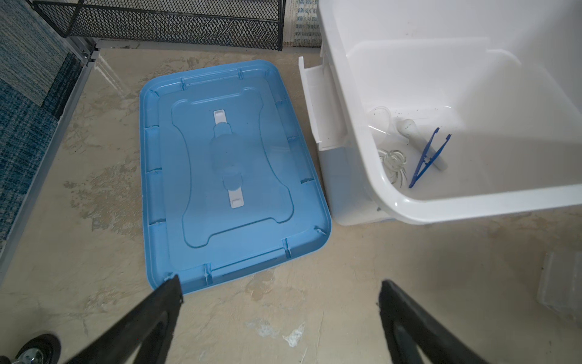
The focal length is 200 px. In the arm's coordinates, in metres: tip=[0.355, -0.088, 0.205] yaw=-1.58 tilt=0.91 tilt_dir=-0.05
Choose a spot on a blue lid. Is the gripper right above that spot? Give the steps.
Blue lid: at (237, 213)
Spot straight below the gripper: (269, 285)
Offset right in the picture ≈ -0.047 m
Offset up in the picture ≈ 0.088 m
Picture right, in the arm's axes = (cos(yaw), sin(yaw)) = (cos(-1.58), sin(-1.58)) = (-0.009, -1.000)
Picture up, in the arm's axes = (-sin(yaw), cos(yaw)) = (1.000, -0.009)
Move = offset right * picture right + offset up * picture up = -0.047 * (-0.009, -1.000) + 0.088 * (1.000, -0.009) = (0.088, 0.046) m
Goal = tip + move = (0.355, -0.088) + (0.088, 0.046) = (0.443, -0.042) m
Distance to move = sqrt(0.088^2 + 0.046^2) = 0.099 m
Lined up (within 0.02 m)? 0.099 >= 0.02, so no
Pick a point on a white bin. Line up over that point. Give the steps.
White bin: at (473, 69)
Spot straight below the gripper: (269, 285)
Offset right in the picture ≈ 0.309 m
Offset up in the picture ≈ 0.273 m
Picture right, in the arm's axes = (cos(yaw), sin(yaw)) = (cos(-1.58), sin(-1.58)) = (-0.009, -1.000)
Picture up, in the arm's axes = (-sin(yaw), cos(yaw)) = (1.000, -0.009)
Move = offset right * picture right + offset up * picture up = 0.309 * (-0.009, -1.000) + 0.273 * (1.000, -0.009) = (0.270, -0.311) m
Goal = tip + move = (0.355, -0.088) + (0.270, -0.311) = (0.625, -0.399) m
Distance to move = sqrt(0.270^2 + (-0.311)^2) = 0.412 m
Lined up already (within 0.02 m)? 0.412 >= 0.02, so no
